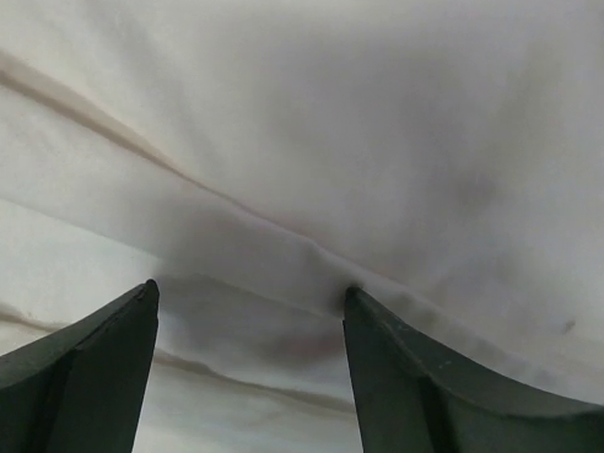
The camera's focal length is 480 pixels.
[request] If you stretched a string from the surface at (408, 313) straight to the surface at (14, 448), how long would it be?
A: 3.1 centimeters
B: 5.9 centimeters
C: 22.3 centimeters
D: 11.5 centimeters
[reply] D
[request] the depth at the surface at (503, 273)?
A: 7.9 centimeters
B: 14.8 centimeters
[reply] B
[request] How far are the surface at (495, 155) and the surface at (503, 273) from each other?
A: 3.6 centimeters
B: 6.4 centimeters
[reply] A
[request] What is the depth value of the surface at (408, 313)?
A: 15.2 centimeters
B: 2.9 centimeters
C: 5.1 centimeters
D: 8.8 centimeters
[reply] A
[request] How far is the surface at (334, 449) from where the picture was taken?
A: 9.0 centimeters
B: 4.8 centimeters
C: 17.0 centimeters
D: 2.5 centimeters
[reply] C
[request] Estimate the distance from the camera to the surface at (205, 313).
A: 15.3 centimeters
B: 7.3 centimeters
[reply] A
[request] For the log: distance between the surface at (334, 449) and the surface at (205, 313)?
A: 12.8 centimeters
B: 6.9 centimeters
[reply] B
